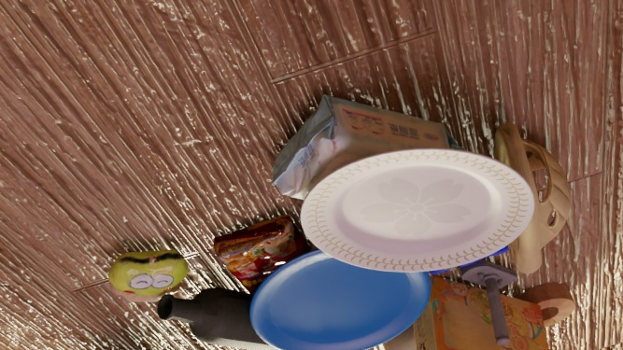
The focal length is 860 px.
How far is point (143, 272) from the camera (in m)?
0.99
